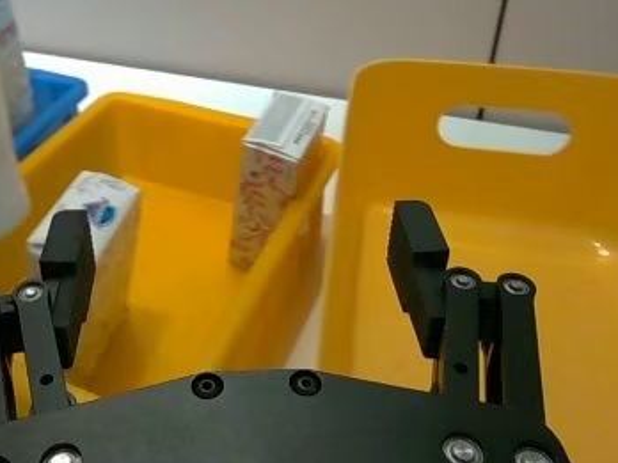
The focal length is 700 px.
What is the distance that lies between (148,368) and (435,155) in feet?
0.742

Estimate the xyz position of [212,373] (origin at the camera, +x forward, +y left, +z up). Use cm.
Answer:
(12.1, 1.7, -2.4)

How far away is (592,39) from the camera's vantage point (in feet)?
1.708

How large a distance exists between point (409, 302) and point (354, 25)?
0.415 meters

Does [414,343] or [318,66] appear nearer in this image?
[414,343]

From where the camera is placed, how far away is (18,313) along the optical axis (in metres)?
0.147

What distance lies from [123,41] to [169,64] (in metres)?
0.048

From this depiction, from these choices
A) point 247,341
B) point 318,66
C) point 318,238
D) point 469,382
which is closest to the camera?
point 469,382

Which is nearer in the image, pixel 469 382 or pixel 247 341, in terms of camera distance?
pixel 469 382

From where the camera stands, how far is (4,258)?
39.4cm

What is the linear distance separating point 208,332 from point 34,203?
0.439ft

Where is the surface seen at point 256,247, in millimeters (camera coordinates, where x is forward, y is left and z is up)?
(424, 32, -9)

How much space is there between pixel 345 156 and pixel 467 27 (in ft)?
0.692

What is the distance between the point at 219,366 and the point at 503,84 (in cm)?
24.3

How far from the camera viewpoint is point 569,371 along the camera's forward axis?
40.0 cm

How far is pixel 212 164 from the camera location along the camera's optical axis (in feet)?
1.545

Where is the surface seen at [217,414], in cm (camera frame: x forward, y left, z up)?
(11.6, 1.5, -3.0)

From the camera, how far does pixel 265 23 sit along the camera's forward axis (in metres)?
0.565

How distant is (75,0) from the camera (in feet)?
1.932

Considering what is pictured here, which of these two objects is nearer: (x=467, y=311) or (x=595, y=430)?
(x=467, y=311)

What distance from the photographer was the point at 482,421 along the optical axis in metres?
0.117

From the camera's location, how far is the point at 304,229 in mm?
401

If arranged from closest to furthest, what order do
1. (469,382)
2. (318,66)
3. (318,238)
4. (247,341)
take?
(469,382), (247,341), (318,238), (318,66)
